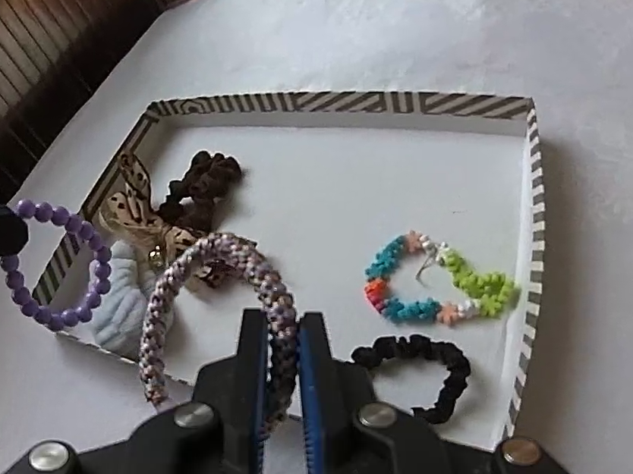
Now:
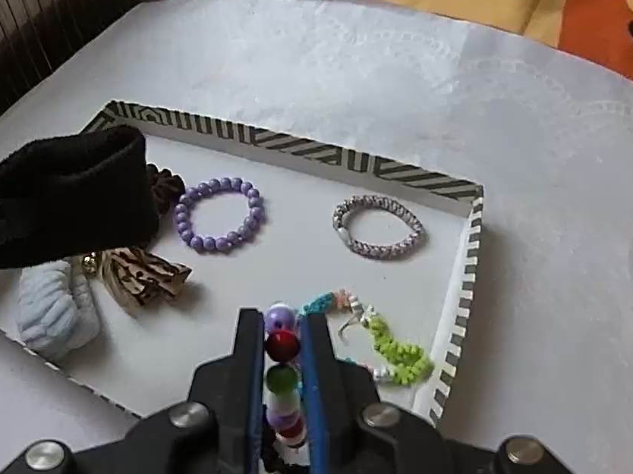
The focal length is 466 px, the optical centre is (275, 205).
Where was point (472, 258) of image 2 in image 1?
[536, 171]
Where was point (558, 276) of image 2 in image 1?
[632, 177]
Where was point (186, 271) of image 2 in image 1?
[251, 246]
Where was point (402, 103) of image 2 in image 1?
[436, 39]
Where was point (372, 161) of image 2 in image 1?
[416, 99]
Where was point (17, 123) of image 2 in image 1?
[67, 149]
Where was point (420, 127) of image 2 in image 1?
[459, 57]
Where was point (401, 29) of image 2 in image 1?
out of view
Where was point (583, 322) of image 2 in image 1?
out of view
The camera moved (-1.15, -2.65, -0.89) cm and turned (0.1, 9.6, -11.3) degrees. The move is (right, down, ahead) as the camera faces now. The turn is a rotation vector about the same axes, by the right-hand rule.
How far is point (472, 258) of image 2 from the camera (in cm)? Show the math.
In image 1: (536, 171)
Lens distortion: too large to triangulate
Estimated depth ≈ 27.5 cm
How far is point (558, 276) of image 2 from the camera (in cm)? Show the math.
In image 1: (632, 177)
Lens distortion: too large to triangulate
Estimated depth ≈ 29.1 cm
